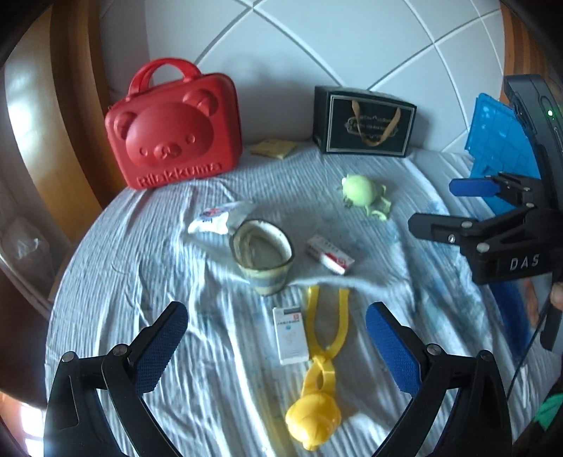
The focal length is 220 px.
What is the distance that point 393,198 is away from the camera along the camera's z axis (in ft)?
1.369

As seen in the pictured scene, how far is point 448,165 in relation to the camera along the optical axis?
56.4 cm

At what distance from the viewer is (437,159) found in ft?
1.917

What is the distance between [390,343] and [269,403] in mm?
172

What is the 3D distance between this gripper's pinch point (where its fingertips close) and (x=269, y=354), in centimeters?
13.2

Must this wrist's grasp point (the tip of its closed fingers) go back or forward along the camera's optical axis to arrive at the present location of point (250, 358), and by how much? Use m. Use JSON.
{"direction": "forward", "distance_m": 0.088}

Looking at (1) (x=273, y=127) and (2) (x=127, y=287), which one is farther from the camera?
(1) (x=273, y=127)

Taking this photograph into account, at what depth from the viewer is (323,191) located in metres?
0.431

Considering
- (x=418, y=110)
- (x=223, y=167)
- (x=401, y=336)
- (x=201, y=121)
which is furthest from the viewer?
(x=418, y=110)

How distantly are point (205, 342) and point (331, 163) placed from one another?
1.582ft

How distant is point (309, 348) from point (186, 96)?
17.61 inches

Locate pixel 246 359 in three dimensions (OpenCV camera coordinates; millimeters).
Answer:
(-35, 134, 217)

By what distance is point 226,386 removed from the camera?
195mm

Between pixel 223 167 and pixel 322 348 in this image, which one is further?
pixel 223 167

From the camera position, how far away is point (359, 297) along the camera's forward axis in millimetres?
269

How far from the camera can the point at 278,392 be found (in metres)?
0.191

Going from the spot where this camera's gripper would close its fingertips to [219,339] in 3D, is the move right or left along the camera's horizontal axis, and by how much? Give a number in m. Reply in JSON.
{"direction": "left", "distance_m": 0.069}

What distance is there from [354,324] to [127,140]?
1.703 ft

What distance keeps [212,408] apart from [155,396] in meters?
0.074

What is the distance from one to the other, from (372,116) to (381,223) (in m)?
0.319

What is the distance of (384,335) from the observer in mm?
88

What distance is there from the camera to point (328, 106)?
45.0 centimetres

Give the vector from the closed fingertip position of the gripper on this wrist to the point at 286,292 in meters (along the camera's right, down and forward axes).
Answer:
(0.012, 0.033, 0.148)

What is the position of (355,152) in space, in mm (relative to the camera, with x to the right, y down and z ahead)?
(218, -247, 547)

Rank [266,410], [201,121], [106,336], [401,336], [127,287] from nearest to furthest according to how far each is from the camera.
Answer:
1. [401,336]
2. [266,410]
3. [106,336]
4. [127,287]
5. [201,121]

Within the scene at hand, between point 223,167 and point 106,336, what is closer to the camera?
point 106,336

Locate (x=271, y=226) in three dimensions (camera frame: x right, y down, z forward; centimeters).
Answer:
(-0.8, -1.9, 30.4)
